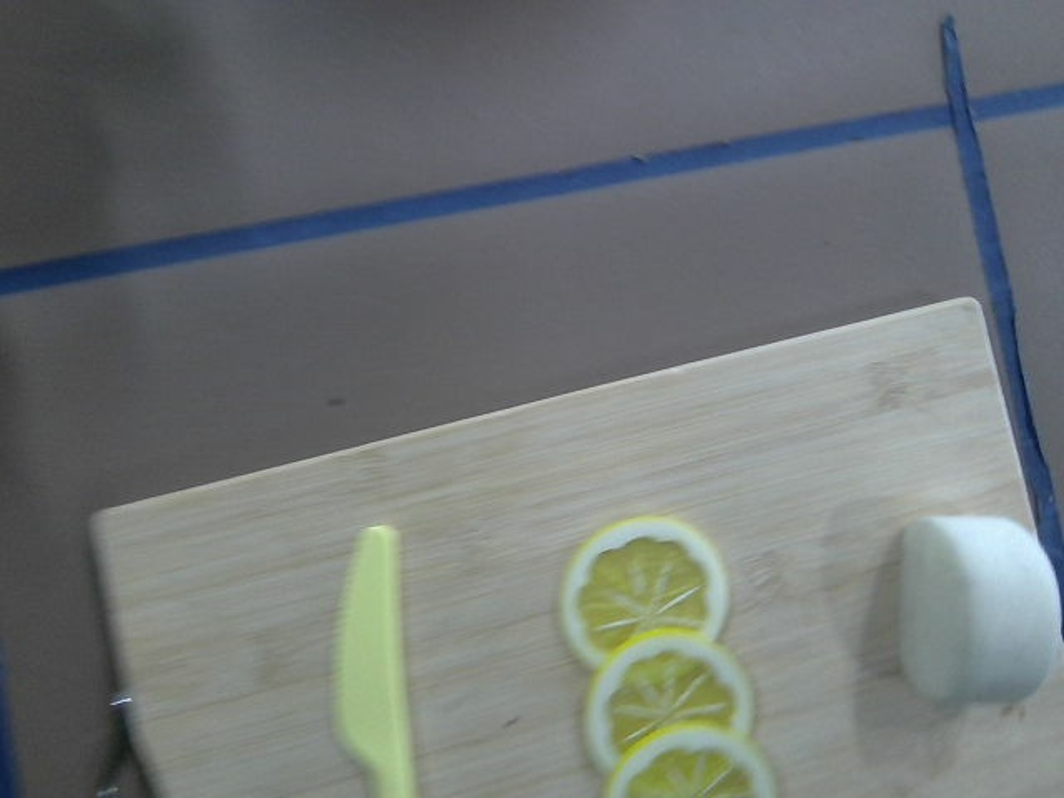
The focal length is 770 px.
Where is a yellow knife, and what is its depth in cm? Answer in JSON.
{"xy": [371, 714], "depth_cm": 26.9}
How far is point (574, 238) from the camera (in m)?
0.30
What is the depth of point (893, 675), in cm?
28.3
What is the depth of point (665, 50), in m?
0.31
